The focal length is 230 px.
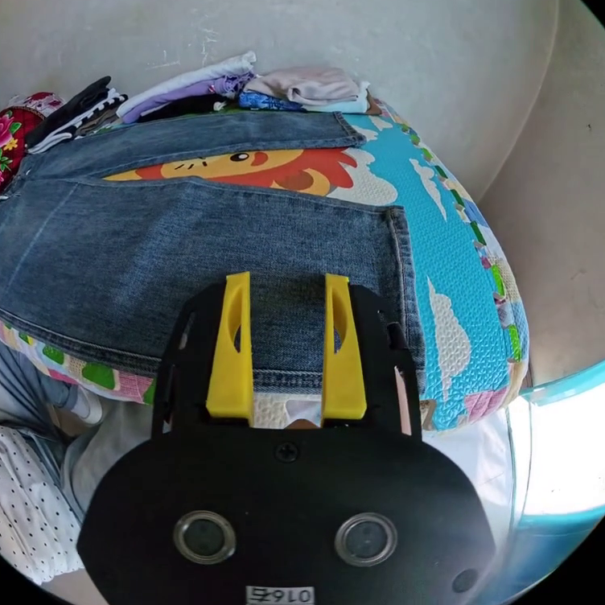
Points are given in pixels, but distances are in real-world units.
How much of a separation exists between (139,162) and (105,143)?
0.866 feet

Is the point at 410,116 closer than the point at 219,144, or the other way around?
the point at 219,144

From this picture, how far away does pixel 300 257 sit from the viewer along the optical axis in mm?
231

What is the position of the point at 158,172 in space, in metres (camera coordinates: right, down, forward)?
(-0.254, -0.224, 0.303)

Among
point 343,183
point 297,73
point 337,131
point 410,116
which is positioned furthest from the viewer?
point 410,116

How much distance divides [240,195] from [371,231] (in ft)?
0.575

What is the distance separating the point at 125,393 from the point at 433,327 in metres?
0.309

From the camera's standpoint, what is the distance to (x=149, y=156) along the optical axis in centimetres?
31.9

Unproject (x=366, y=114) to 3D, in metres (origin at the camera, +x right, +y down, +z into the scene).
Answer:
(0.199, -0.536, 0.500)

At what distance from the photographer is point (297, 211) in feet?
0.853

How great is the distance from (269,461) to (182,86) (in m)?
0.819

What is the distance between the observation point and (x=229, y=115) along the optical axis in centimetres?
41.8

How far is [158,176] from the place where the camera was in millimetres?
297

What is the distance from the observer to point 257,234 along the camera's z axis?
0.781 ft

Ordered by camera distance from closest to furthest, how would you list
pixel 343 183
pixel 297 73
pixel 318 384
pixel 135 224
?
pixel 318 384 → pixel 135 224 → pixel 343 183 → pixel 297 73

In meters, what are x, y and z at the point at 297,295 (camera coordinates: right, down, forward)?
(-0.005, -0.006, 0.211)

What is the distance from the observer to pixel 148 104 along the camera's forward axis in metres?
0.415

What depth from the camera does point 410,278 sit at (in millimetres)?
224

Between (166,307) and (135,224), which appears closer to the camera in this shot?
(166,307)

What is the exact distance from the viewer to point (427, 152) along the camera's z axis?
15.47 inches

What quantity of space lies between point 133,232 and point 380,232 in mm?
312

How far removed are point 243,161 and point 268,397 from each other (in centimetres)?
34.8

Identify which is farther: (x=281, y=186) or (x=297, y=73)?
(x=297, y=73)
